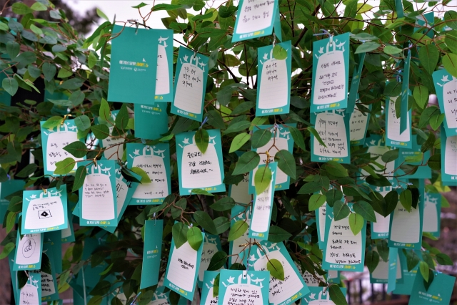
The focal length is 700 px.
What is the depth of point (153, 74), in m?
1.322
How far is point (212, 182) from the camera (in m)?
1.365
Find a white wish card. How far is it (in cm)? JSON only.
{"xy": [183, 269], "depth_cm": 135.7}
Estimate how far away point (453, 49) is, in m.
1.235
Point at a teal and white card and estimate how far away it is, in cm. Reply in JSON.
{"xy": [330, 74], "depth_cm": 129.3}
